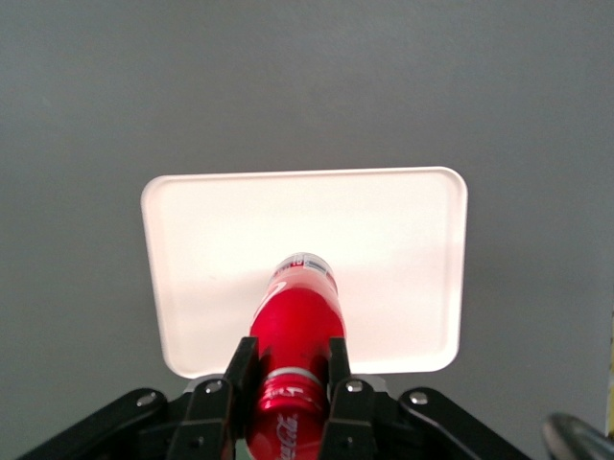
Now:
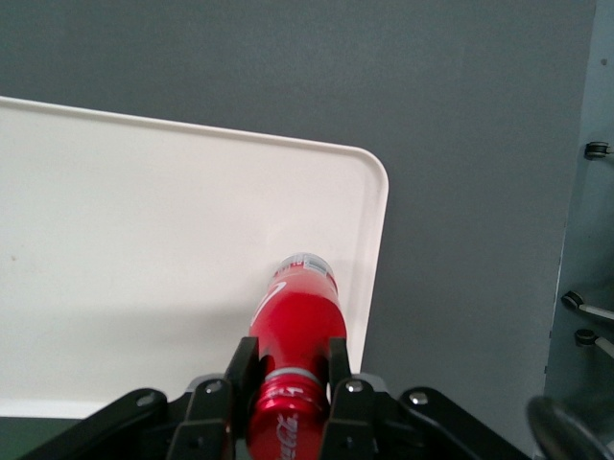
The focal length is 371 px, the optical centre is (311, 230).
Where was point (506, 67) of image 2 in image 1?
[553, 79]
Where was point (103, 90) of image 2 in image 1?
[253, 159]
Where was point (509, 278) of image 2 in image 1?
[572, 246]
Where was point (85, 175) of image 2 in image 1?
[250, 218]
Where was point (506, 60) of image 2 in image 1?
[553, 74]
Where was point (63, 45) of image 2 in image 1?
[224, 134]
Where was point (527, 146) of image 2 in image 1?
[578, 139]
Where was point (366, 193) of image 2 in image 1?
[447, 198]
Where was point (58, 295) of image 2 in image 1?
[242, 300]
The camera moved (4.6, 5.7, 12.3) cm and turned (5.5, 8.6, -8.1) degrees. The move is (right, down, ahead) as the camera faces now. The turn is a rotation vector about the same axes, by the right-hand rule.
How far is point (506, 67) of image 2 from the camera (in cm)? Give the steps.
In image 1: (553, 79)
Lens distortion: small
Corrected for the turn = (553, 79) rotated by (-5.5, -8.6, 8.1) degrees = (489, 157)
Shift in y = 157 - 67 = 90 px
Pixels from centre = 157 - 230 = -73 px
Depth = (focal length * move down - pixels from centre * move ahead) / shift = (371 * 5.7 - (-73) * 12.3) / 90 = (2114.7 - (-897.9)) / 90 = 3012.6 / 90 = 33.5 cm
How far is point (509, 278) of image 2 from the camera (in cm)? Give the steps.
In image 1: (572, 246)
Lens distortion: small
Corrected for the turn = (572, 246) rotated by (-5.5, -8.6, 8.1) degrees = (492, 309)
Shift in y = 309 - 278 = 31 px
Pixels from centre = 309 - 230 = 79 px
Depth = (focal length * move down - pixels from centre * move ahead) / shift = (371 * 5.7 - 79 * 12.3) / 31 = (2114.7 - 971.7) / 31 = 1143 / 31 = 36.9 cm
